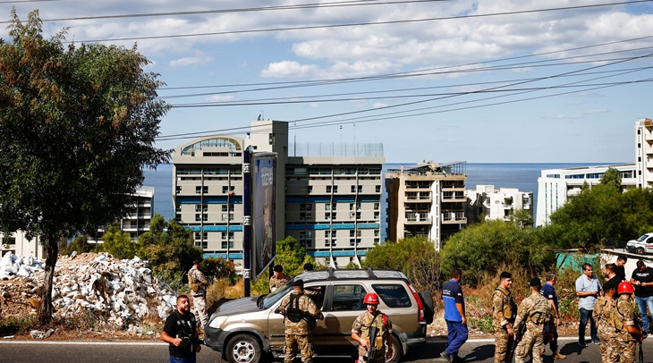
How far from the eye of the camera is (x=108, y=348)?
37.1 ft

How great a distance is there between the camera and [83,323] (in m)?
13.2

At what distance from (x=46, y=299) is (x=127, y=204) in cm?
276

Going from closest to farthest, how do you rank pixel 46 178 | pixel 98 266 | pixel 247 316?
pixel 247 316, pixel 46 178, pixel 98 266

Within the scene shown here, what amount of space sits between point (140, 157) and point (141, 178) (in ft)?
3.96

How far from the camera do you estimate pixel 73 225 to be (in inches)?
524

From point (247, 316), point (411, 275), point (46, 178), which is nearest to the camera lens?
point (247, 316)

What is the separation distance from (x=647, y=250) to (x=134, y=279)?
41983 millimetres

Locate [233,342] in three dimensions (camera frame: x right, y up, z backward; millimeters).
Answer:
(-1609, -2786, -10179)

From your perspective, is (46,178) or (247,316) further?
(46,178)

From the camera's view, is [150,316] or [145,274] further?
[145,274]

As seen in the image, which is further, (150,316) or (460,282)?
(150,316)

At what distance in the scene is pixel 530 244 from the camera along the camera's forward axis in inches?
2389

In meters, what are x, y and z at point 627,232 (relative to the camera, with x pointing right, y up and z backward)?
(32.53, -5.40, -64.00)

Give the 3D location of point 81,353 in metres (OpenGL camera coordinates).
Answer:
(-4.58, -3.21, -10.93)

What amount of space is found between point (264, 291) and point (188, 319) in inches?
853

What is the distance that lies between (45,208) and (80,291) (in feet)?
11.0

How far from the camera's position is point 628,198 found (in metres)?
66.5

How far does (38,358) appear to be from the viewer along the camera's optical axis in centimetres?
1052

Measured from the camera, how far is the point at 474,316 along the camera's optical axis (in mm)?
13427

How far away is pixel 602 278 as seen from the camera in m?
18.8

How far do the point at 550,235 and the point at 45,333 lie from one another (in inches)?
2333

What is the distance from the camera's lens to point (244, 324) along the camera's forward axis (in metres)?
10.1
